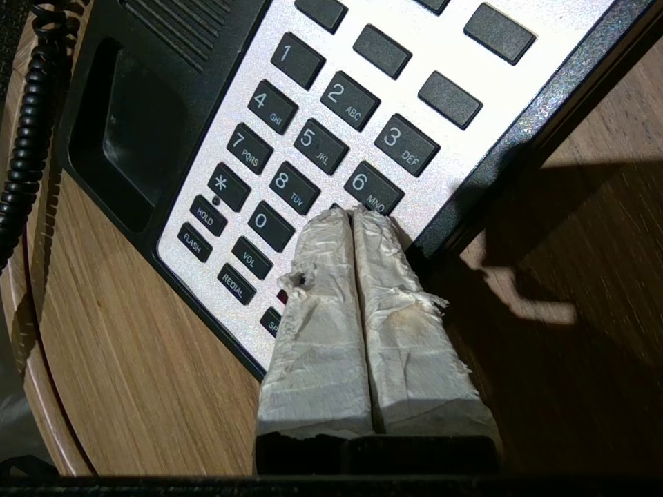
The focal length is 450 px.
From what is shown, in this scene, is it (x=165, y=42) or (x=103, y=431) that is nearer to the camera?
(x=165, y=42)

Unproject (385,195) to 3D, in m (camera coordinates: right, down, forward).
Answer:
(0.015, -0.015, 0.125)

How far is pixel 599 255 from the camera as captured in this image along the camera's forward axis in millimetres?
140

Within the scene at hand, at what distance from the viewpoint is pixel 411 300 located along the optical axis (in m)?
0.091

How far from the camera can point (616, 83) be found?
13.2cm

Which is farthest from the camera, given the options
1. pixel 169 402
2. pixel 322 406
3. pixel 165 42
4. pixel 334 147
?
pixel 169 402

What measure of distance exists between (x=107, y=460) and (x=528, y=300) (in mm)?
249

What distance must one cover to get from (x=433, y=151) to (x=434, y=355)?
6.0 centimetres

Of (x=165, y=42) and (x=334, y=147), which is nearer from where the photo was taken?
(x=334, y=147)

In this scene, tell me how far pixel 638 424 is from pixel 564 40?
0.384 ft

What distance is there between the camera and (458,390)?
0.243ft

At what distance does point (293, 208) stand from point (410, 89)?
0.049 meters

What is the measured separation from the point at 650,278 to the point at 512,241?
4.0cm

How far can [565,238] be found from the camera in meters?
0.143

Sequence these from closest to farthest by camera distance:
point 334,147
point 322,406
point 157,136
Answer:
point 322,406, point 334,147, point 157,136

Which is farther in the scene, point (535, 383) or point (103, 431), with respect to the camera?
point (103, 431)

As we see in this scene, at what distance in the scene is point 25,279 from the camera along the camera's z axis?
0.264 metres

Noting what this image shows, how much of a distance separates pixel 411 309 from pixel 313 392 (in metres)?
0.028

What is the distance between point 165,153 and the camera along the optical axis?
0.590 feet

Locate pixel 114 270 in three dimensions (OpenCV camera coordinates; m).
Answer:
(-0.117, 0.012, 0.233)

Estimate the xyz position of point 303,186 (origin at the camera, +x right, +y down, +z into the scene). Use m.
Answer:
(-0.009, -0.019, 0.138)

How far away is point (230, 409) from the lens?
8.29 inches

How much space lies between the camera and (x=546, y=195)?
0.144m
